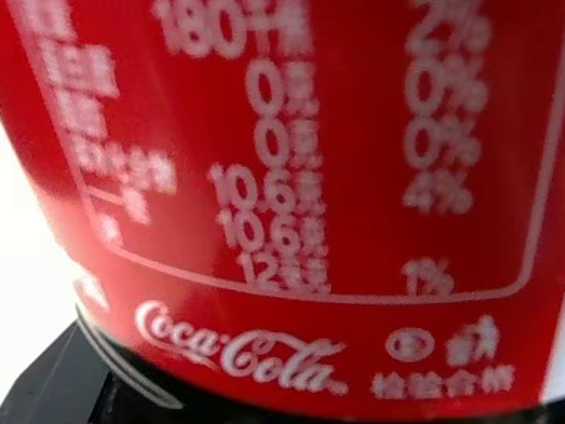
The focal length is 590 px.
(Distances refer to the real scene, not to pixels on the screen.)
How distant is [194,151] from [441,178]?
0.019m

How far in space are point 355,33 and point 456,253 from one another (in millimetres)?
19

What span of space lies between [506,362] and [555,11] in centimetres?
3.1

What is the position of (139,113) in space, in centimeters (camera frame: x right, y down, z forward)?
(-1.1, -0.8, 4.5)

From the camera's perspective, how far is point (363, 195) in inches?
1.72

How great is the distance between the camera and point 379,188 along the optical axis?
0.043 metres

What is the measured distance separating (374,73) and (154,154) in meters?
0.019

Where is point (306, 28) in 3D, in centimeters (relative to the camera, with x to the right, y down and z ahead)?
(0.2, -1.2, 3.8)

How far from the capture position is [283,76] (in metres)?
0.040

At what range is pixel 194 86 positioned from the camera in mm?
42

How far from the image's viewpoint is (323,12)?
0.123 ft

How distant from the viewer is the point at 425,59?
3.8 centimetres

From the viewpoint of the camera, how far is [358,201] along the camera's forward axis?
44 millimetres

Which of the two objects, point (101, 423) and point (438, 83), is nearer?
point (438, 83)

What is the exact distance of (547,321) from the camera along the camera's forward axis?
0.050m

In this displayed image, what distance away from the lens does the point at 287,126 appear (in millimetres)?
42

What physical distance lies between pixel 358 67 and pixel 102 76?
0.063ft

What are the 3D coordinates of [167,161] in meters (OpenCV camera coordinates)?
(-0.009, -0.004, 0.047)

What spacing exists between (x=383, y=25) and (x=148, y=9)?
0.052 ft
